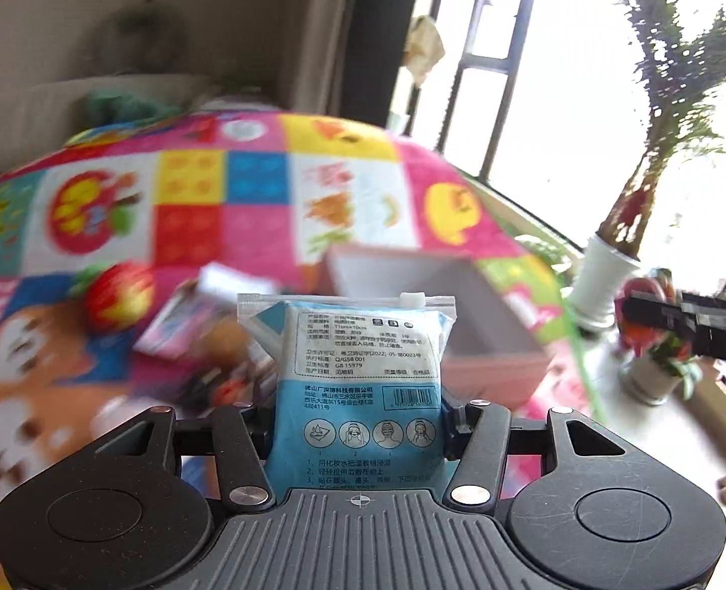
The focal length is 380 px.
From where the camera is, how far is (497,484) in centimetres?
6.3

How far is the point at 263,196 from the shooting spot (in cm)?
51.5

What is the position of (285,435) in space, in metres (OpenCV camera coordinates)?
(-0.021, 0.039, 0.097)

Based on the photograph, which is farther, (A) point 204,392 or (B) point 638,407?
(B) point 638,407

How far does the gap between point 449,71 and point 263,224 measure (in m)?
3.337

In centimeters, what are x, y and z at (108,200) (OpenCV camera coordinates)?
(-35.0, -13.1, 42.1)

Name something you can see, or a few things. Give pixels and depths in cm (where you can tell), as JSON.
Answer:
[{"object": "patchwork play mat", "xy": [257, 200], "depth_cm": 51.0}, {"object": "tall window", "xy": [549, 79]}, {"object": "pale sofa", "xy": [30, 109]}, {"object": "leafy plant", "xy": [603, 275], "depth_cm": 142.3}]

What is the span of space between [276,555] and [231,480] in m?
0.022

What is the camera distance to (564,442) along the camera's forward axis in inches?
2.85

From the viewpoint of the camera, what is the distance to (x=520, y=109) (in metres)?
2.407

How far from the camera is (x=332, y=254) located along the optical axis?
42.7 cm

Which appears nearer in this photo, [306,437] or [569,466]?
[569,466]

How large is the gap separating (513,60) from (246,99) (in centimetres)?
231.3

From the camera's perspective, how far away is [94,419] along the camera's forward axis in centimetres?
23.7

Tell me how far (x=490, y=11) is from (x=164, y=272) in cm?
338.7

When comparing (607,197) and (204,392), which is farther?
(607,197)

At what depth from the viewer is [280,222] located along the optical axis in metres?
0.516

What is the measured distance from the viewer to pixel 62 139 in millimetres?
784
